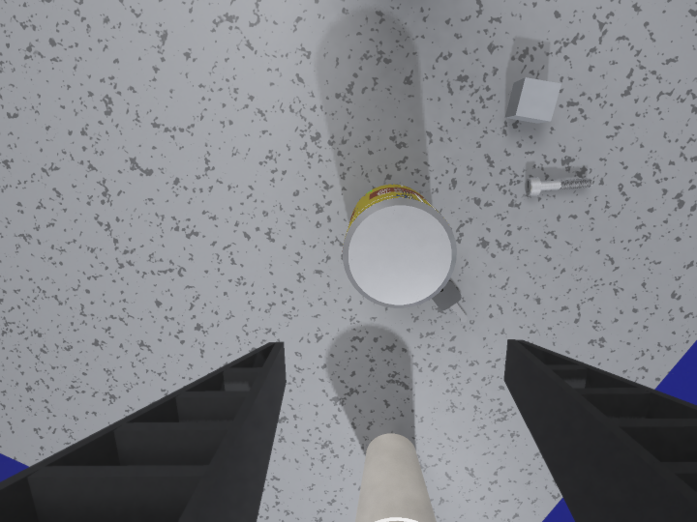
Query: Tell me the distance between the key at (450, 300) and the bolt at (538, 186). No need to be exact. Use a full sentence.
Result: Measured point to point, the key at (450, 300) and the bolt at (538, 186) are 12 cm apart.
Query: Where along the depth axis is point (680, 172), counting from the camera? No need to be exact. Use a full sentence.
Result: The camera is separated from point (680, 172) by 35 cm.
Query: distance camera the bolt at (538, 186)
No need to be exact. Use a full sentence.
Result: The bolt at (538, 186) sits 35 cm from the camera.
